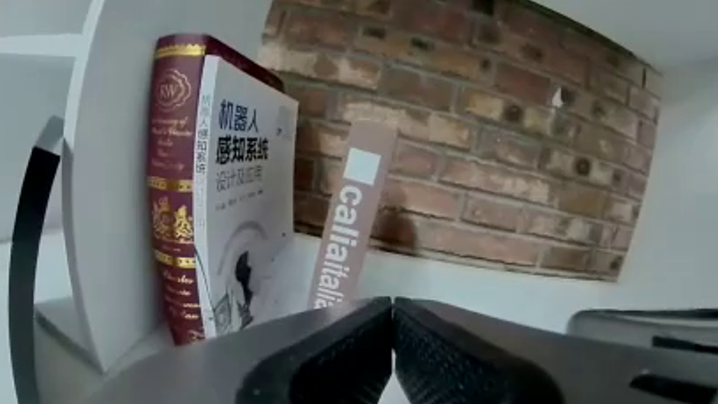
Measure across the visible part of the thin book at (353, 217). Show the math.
Actual span: about 2.9 cm
Opposite edges: (329, 211), (372, 222)
Apparent span = sqrt((372 - 329)^2 + (222 - 211)^2) = 44 px
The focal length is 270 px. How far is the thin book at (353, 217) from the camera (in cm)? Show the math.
Depth = focal length * actual span / apparent span = 270 * 2.9 / 44 = 17.8 cm
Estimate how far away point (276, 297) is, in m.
0.288
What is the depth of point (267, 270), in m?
0.268
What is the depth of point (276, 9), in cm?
39.9
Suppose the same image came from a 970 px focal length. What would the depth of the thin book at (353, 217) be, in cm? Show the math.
Depth = focal length * actual span / apparent span = 970 * 2.9 / 44 = 63.9 cm
